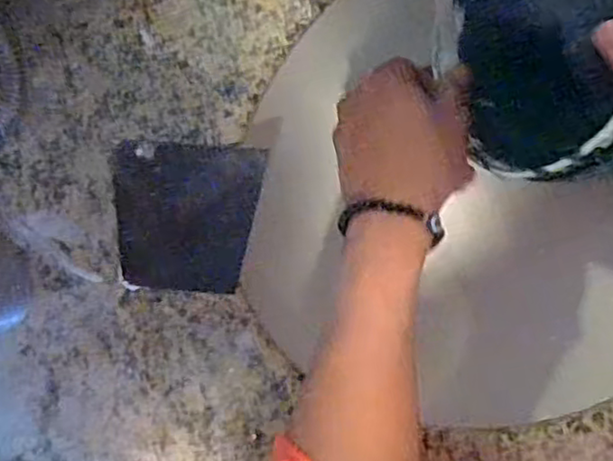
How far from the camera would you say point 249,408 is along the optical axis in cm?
44.0

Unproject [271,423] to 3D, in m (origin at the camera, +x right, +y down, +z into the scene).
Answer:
(-0.023, 0.124, 0.438)

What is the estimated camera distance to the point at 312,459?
0.33 metres

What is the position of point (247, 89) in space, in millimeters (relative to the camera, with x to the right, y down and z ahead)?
(-40, -94, 443)

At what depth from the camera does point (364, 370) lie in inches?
13.35

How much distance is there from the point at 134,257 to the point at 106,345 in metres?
0.06

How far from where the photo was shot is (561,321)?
1.727 feet

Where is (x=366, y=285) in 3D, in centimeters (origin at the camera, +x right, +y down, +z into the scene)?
(3.0, 2.7, 34.6)

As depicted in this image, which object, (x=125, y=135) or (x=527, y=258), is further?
(x=527, y=258)

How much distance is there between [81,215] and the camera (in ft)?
1.47

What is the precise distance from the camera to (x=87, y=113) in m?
0.45

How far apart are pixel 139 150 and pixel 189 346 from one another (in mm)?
136

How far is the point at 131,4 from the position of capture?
449 millimetres

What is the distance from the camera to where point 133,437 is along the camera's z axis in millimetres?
442

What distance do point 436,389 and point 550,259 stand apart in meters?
0.13

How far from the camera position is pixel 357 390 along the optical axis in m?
0.34

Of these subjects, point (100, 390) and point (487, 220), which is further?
point (487, 220)

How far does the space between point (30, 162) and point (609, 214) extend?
0.42 metres

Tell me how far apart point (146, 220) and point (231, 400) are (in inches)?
5.19

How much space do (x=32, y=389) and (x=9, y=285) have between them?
7.2cm

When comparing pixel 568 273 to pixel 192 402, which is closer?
pixel 192 402
